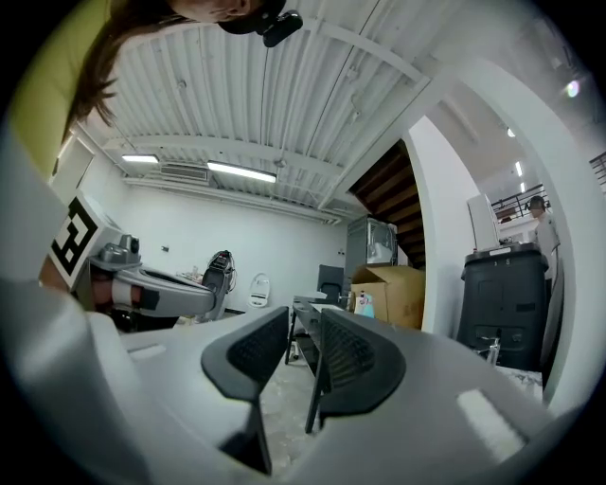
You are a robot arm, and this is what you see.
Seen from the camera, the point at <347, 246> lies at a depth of 2.06 m.
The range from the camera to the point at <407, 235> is 2.34 m.
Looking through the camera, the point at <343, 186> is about 2.26 m away.
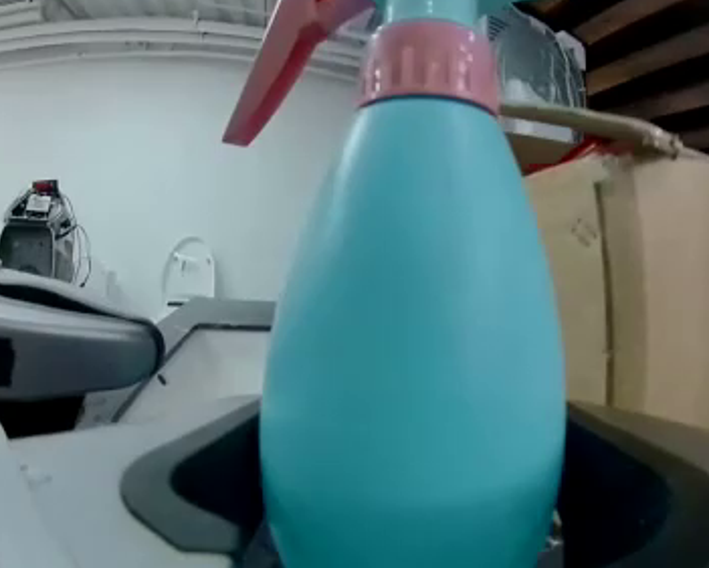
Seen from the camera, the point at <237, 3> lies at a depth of 1.79 m.
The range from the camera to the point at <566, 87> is 0.77 m.
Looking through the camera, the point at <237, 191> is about 2.32 m away.
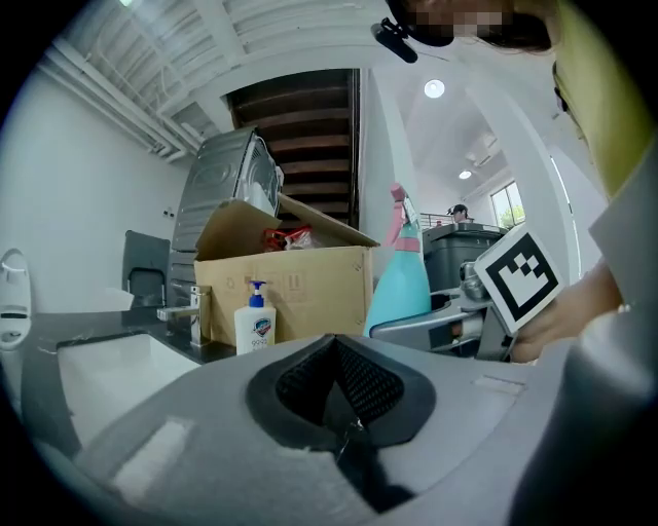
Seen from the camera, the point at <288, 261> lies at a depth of 0.33 m.
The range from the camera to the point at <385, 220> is 0.77 m.
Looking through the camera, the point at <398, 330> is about 0.13 m away.
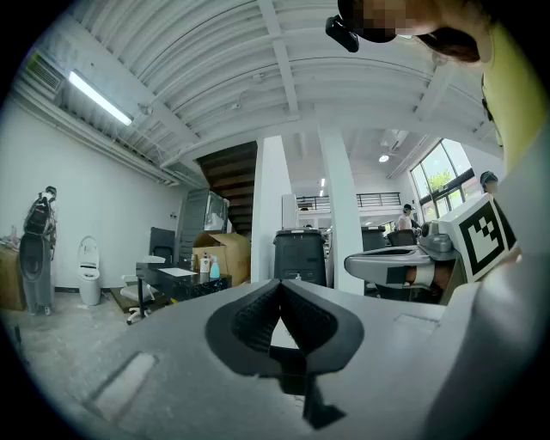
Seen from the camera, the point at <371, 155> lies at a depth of 5.13 m.
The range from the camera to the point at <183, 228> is 1.76 m.
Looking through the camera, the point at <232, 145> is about 1.79 m away.
